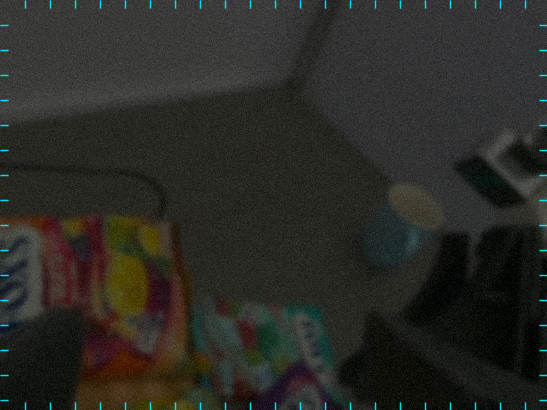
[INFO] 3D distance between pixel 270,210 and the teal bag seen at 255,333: 249 mm
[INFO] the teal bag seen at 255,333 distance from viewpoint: 590 mm
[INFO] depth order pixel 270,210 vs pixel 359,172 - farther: pixel 359,172
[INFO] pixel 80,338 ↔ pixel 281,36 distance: 966 mm
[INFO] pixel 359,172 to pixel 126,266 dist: 642 mm
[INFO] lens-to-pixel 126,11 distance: 791 mm
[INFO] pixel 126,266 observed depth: 377 mm
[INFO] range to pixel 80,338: 142 mm
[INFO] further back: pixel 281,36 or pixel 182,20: pixel 281,36
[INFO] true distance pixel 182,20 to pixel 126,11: 103 mm
